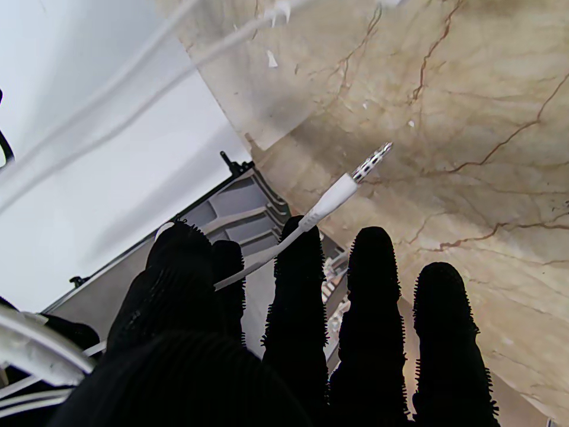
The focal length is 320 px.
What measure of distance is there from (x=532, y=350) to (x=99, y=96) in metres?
1.52

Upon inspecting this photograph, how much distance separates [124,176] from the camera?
57.94 inches

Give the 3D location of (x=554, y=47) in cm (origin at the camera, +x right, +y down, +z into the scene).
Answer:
(10.8, -6.6, 12.7)

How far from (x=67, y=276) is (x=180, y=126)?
89.0 cm

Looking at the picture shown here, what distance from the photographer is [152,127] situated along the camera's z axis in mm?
1430

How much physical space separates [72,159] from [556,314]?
62.87 inches

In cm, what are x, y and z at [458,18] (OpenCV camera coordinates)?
(8.3, -9.2, 15.4)

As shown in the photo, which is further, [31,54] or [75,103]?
[75,103]

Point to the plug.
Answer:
(370,162)

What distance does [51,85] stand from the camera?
48.46 inches

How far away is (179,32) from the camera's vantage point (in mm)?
644

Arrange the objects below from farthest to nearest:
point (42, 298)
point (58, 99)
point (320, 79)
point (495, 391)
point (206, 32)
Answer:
1. point (42, 298)
2. point (58, 99)
3. point (206, 32)
4. point (495, 391)
5. point (320, 79)

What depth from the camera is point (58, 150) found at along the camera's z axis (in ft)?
4.37

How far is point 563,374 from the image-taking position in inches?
10.40

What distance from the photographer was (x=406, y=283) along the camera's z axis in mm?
463

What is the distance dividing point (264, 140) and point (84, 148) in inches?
42.82

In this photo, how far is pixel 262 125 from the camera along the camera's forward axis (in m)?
0.57

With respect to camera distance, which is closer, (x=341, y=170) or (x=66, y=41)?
(x=341, y=170)
